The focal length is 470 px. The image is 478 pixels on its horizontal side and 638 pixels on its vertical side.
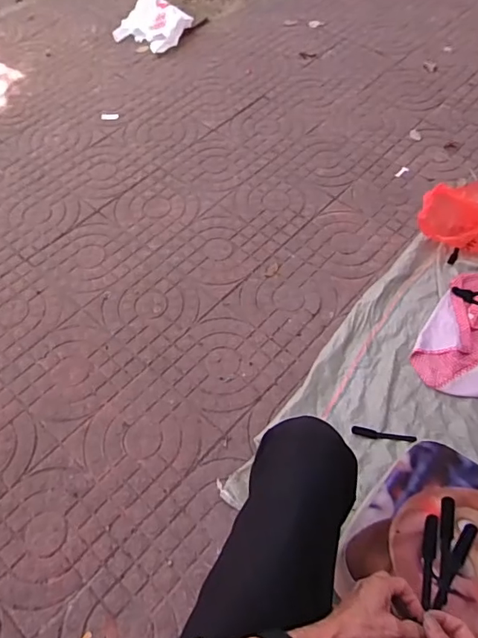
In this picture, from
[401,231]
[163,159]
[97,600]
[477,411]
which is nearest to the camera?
[97,600]

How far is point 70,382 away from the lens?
43.76 inches

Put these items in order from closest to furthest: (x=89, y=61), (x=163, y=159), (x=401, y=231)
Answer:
1. (x=401, y=231)
2. (x=163, y=159)
3. (x=89, y=61)

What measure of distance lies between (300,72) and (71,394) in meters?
1.44

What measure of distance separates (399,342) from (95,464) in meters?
0.76

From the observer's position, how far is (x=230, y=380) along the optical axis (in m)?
1.11

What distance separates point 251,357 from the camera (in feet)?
3.76

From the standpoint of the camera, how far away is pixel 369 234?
4.426 feet

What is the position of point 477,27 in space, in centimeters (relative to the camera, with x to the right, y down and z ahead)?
(100.1, -122.1, 198.7)

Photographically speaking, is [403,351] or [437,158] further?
[437,158]

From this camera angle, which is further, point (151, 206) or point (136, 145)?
point (136, 145)

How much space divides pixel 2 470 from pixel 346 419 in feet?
2.46

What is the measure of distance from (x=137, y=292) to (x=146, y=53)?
3.761 ft

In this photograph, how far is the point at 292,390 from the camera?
1.09m

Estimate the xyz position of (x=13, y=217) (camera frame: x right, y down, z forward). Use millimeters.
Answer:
(-677, -305, 1423)

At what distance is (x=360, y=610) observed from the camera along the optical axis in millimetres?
499

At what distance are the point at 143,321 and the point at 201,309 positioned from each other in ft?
0.49

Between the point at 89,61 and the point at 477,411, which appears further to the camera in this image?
the point at 89,61

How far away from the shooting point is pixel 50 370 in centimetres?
113.2

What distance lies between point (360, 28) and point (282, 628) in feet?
7.02

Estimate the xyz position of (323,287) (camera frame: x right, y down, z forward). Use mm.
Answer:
(226, -84, 1263)

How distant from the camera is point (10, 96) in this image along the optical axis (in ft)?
5.75

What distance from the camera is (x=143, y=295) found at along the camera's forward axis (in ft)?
4.05
